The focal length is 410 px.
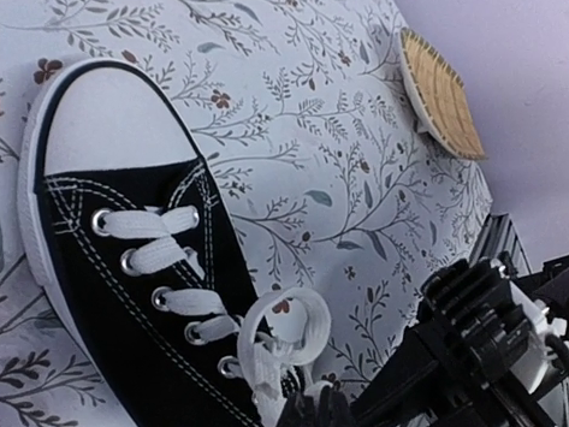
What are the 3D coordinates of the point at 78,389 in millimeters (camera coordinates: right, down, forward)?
(-82, 69, 138)

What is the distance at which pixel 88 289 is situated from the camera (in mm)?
126

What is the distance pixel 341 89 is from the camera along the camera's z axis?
0.346m

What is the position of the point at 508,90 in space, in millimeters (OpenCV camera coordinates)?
(346, -190, 552)

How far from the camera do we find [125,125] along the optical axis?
14.6 centimetres

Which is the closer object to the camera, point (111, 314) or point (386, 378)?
point (111, 314)

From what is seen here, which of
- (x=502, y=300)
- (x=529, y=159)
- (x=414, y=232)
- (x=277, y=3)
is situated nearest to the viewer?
(x=502, y=300)

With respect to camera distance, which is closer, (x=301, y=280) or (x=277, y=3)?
(x=301, y=280)

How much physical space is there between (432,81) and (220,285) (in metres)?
0.447

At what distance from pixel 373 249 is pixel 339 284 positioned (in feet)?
0.175

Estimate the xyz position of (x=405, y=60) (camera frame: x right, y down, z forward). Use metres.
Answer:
(0.126, -0.160, 0.396)

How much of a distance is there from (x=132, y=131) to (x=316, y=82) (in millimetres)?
208

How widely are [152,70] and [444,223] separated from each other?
0.333 m

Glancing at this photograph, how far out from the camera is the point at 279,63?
0.295 m

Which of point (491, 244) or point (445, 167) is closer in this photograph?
point (445, 167)

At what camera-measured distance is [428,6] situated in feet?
1.836

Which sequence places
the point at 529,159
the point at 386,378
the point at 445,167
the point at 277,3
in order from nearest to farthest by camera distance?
1. the point at 386,378
2. the point at 277,3
3. the point at 445,167
4. the point at 529,159

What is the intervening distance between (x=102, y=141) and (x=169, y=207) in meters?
0.035

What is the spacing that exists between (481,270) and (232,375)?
0.095 metres

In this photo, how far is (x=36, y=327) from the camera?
13.5 cm

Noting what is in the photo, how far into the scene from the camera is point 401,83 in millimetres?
454

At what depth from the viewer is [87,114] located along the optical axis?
0.136 meters

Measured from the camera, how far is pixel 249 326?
0.138m
